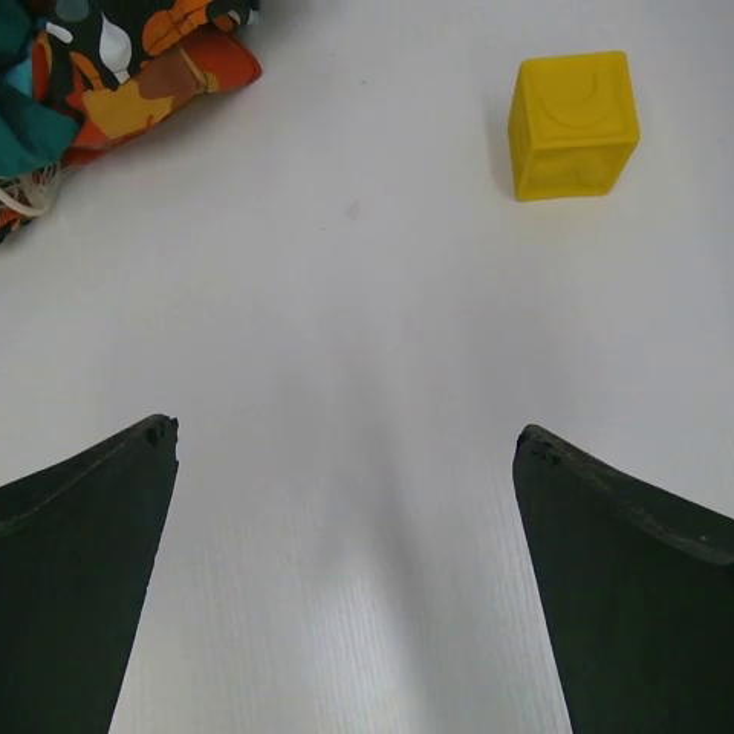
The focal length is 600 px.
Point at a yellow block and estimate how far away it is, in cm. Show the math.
Pixel: (572, 113)
Edge pixels: (567, 57), (579, 194)
Apparent size = √((579 - 567)² + (194 - 57)²) = 138 px
Real size ≈ 7.1 cm
Distance from the camera = focal length · real size / apparent size = 600 · 7.1 / 138 = 30.9 cm
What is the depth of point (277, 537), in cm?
31.2
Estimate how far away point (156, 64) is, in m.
0.33
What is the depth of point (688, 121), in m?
0.35
